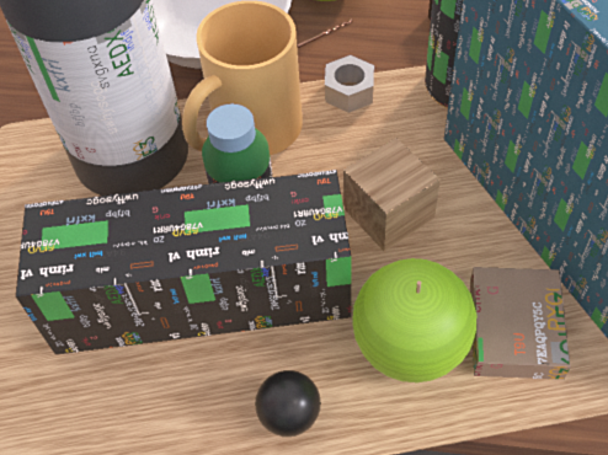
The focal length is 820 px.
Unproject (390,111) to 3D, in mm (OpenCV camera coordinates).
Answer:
(70, -93, 654)

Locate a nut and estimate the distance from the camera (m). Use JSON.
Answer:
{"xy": [348, 74], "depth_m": 0.667}

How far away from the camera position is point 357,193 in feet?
1.852

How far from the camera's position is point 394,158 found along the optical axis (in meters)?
0.567

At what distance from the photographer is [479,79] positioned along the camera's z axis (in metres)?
0.544

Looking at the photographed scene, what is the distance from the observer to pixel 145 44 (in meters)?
0.524

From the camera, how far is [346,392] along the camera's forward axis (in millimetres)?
521

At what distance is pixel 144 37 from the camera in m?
0.520

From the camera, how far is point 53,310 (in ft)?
1.642

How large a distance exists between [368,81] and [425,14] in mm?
118

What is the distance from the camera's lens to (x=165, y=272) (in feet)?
1.596

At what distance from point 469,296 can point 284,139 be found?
8.18 inches

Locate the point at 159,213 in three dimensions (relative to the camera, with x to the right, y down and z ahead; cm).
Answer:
(-8.9, -0.9, 51.1)

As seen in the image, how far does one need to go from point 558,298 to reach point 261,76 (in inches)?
9.79
